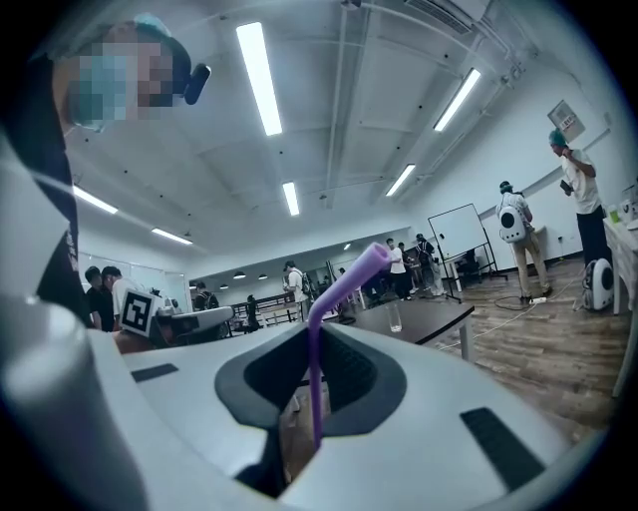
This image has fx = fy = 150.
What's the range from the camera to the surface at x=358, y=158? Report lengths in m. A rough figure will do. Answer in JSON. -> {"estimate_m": 3.12}
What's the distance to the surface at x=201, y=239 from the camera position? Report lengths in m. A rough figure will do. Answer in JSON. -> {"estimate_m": 4.60}
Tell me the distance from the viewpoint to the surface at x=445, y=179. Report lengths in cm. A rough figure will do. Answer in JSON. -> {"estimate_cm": 313}
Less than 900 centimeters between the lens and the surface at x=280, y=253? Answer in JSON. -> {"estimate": true}
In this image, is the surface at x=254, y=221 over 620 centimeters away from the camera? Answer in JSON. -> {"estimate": false}
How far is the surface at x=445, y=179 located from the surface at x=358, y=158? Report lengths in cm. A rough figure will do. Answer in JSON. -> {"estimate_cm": 251}
